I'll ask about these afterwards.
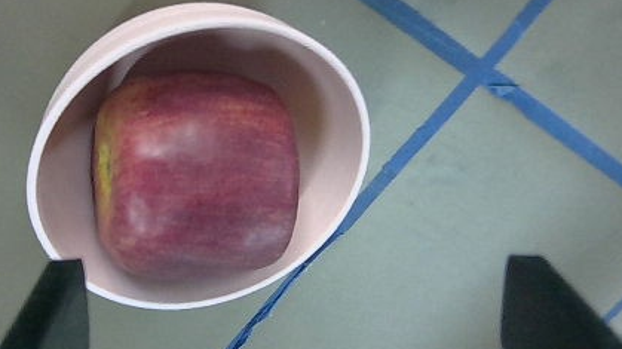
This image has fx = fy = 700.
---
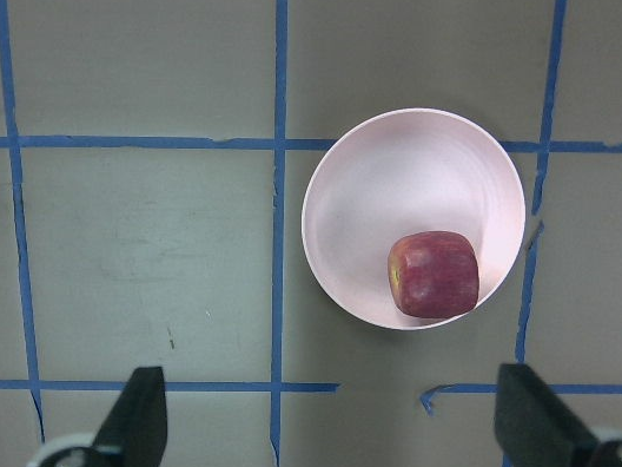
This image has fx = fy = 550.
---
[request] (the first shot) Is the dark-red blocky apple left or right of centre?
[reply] Left
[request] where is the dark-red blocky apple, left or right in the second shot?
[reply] Right
